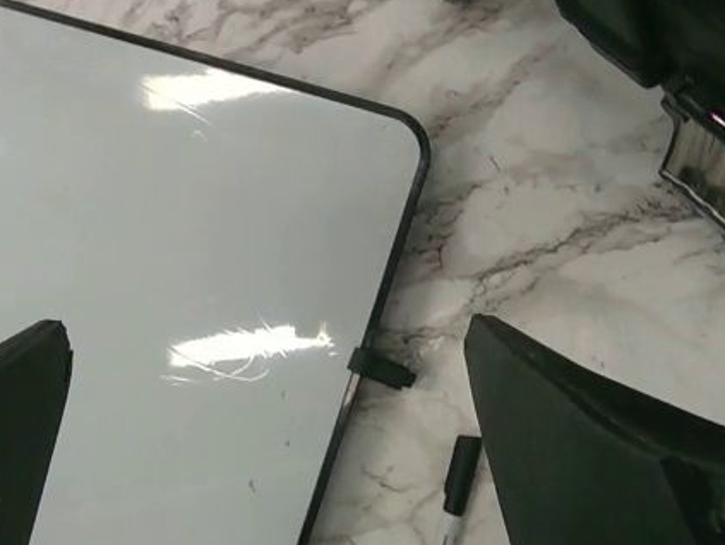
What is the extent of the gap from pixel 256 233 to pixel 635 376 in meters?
0.201

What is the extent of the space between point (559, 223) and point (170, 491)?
256mm

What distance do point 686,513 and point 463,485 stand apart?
29.6cm

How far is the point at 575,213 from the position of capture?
0.352 metres

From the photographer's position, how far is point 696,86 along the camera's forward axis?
0.771 ft

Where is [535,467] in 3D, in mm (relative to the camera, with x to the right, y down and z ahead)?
(28, 31, 113)

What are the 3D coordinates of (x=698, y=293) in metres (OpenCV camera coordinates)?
(0.151, 0.009, 0.319)

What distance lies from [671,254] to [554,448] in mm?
252

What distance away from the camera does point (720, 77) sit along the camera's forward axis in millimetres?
218

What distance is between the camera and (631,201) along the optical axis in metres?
0.339

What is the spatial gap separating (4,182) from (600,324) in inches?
13.12

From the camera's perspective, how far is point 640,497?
81 mm

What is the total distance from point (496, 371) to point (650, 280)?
0.749 ft

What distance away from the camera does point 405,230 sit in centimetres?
36.5

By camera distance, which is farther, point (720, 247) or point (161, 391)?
point (161, 391)

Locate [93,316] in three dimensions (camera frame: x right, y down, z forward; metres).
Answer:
(-0.153, 0.025, 0.372)

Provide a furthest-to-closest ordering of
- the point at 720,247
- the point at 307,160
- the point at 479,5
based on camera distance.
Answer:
the point at 479,5 → the point at 307,160 → the point at 720,247

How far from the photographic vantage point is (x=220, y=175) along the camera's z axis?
1.203ft

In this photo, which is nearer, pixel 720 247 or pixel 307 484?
pixel 720 247

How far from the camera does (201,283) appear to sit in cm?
36.9

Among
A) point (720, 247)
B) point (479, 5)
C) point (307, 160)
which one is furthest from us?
point (479, 5)

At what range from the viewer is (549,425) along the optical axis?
0.349ft
